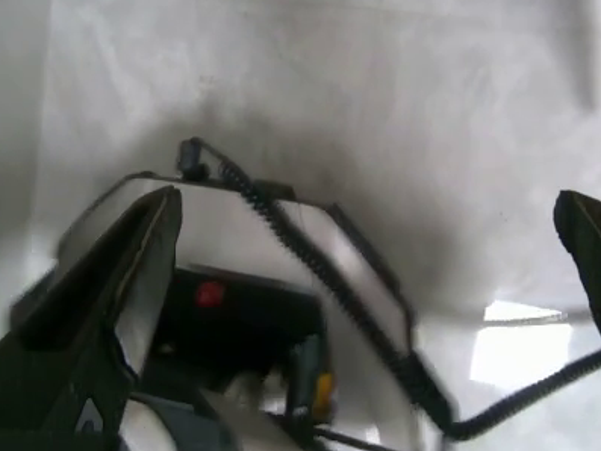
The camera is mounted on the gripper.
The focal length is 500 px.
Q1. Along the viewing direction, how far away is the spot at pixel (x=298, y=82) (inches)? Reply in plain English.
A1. Looking through the camera, the spot at pixel (x=298, y=82) is about 30.5 inches away.

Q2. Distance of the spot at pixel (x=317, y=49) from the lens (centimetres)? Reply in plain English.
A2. The z-distance from the camera to the spot at pixel (x=317, y=49) is 76.5 centimetres.

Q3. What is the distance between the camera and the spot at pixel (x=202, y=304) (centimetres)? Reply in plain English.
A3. The camera is separated from the spot at pixel (x=202, y=304) by 55.8 centimetres.

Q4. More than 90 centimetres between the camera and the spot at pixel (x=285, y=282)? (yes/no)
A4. No

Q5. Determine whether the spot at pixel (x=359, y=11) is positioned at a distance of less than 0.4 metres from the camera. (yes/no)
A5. No

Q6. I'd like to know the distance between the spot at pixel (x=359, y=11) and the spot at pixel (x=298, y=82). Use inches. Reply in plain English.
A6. The distance of the spot at pixel (x=359, y=11) from the spot at pixel (x=298, y=82) is about 5.6 inches.

